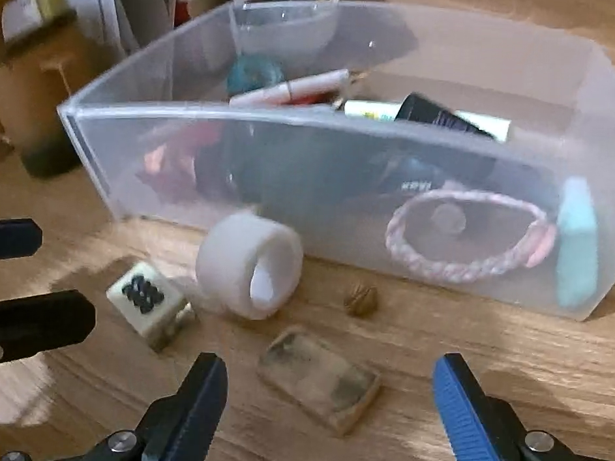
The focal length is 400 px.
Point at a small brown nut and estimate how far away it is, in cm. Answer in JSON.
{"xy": [361, 298], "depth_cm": 15.8}
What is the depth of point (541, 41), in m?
0.193
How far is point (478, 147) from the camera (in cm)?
10.6
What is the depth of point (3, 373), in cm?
15.0
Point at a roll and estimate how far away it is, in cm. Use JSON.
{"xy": [249, 260], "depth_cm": 13.7}
